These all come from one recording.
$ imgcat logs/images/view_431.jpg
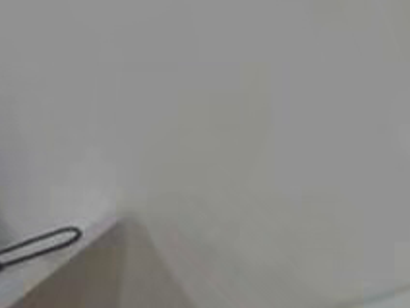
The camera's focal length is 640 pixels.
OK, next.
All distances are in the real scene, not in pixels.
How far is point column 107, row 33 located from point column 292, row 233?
I'd say 30.3cm.
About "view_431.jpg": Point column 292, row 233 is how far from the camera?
Roughly 71.4cm from the viewpoint.
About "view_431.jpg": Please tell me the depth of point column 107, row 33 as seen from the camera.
73.2cm from the camera.
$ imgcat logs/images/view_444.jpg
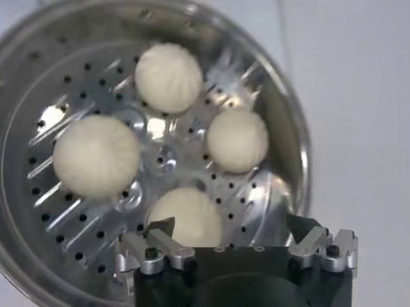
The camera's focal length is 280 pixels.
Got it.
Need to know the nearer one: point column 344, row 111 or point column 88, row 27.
Point column 88, row 27 is closest.
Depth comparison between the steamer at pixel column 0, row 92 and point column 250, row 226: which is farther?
My answer is point column 250, row 226.
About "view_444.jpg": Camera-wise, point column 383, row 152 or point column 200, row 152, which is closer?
Point column 200, row 152, by the look of it.
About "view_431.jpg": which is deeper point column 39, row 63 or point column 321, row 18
Point column 39, row 63 lies farther out.
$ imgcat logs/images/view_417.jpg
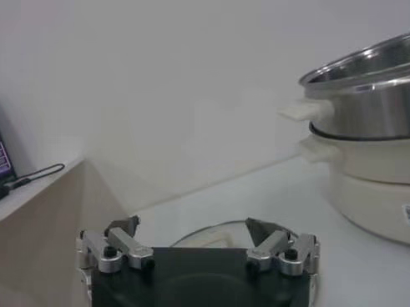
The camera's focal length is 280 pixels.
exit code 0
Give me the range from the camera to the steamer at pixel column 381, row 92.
Its depth is about 29.0cm.
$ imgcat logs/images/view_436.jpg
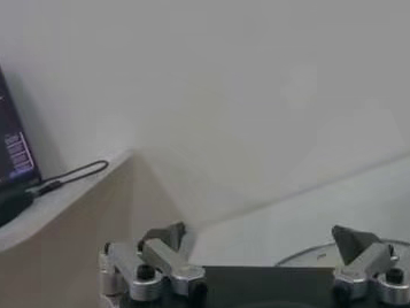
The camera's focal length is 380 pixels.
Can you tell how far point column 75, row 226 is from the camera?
Looks like 85.0cm.
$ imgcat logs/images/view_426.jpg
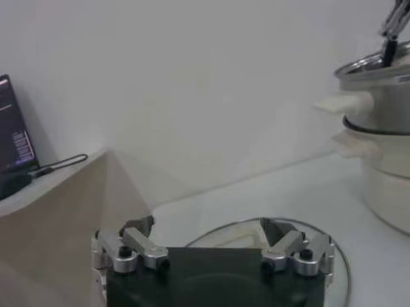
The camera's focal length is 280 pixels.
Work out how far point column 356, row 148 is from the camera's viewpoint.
Roughly 35.3cm from the viewpoint.
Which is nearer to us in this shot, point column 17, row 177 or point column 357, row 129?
Looks like point column 357, row 129.
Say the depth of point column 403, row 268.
32.1cm from the camera.
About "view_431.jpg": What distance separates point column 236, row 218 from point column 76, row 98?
About 22.8cm.
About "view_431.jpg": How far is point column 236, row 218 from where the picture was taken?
That's 73.0cm.
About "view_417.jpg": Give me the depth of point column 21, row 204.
Depth: 45.2cm.
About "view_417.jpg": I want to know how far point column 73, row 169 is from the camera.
Close to 74.2cm.
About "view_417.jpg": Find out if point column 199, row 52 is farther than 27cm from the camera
Yes.
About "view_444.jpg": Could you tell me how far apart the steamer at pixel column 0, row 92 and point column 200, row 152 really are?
The distance is about 19.1cm.
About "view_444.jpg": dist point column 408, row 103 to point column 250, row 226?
Somewhere around 35.8cm.
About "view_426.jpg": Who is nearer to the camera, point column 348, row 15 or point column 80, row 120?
The closer one is point column 348, row 15.
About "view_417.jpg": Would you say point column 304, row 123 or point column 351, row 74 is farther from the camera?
Point column 304, row 123 sits farther back.
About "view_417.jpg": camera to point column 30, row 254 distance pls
Point column 30, row 254 sits about 80.9cm away.
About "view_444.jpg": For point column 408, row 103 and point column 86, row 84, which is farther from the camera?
My answer is point column 408, row 103.
